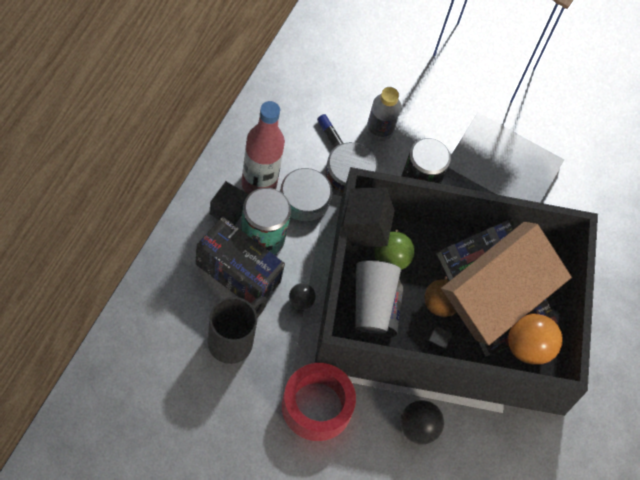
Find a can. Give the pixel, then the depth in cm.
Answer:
[266,218], 196.9 cm

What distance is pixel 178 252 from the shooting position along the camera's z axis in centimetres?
204.8

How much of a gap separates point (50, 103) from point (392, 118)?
1056 mm

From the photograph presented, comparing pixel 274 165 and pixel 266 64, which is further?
pixel 266 64

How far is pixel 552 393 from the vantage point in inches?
75.78

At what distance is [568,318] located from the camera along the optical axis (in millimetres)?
2043

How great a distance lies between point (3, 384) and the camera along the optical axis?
101.79 inches

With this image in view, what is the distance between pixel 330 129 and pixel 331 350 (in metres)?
0.433

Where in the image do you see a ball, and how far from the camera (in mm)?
(422,422), 1904 mm

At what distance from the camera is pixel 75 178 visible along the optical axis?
2.803 meters

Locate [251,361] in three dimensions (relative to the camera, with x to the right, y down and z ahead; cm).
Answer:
(-10.6, 18.8, 198.3)

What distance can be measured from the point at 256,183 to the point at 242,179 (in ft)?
0.140

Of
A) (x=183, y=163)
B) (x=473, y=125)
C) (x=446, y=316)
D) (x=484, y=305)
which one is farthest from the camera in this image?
(x=183, y=163)

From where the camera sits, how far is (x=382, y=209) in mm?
1954

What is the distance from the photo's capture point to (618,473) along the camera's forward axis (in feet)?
6.470

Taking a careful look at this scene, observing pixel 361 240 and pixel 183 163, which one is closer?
pixel 361 240

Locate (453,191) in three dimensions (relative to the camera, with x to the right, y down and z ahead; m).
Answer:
(0.210, -0.076, 2.015)

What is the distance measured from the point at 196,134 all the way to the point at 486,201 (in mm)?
1034

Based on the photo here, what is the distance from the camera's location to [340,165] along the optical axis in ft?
6.925
